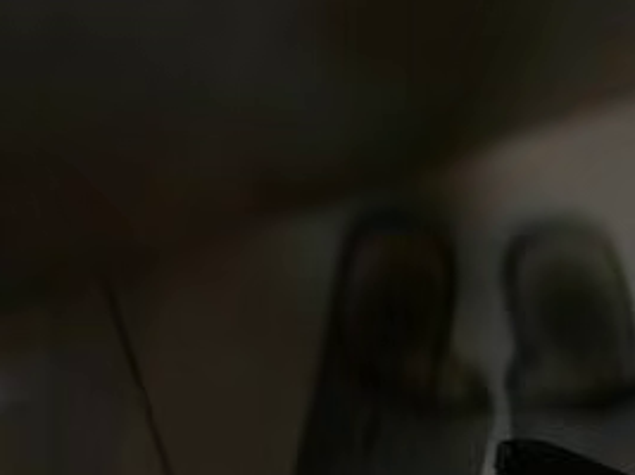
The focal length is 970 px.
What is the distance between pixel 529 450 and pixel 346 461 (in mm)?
502

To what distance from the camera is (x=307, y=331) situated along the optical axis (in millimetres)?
633

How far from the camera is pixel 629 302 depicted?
0.65 meters

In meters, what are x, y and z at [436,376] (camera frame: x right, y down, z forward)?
(0.072, 0.086, 0.613)

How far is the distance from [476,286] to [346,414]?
0.12m

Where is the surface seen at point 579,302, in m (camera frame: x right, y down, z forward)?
(0.161, 0.042, 0.641)

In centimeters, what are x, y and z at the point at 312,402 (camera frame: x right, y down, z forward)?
(-0.3, 10.7, 62.9)

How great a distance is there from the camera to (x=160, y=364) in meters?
0.62

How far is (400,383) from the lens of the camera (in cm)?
61.2

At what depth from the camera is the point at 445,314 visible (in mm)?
632

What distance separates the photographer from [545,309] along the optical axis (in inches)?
25.06

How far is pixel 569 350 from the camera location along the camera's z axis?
2.077 ft

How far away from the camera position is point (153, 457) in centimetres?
60.8

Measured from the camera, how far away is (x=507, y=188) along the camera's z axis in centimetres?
64.9
